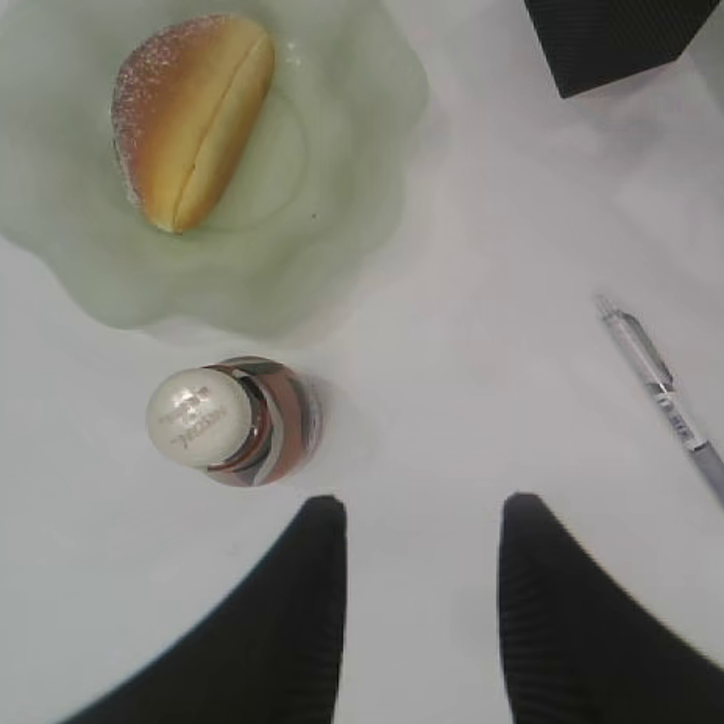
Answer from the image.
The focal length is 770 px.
Estimate the distance between the fingertips and the bottle at 239,420. A rough figure will do.
=> roughly 14 centimeters
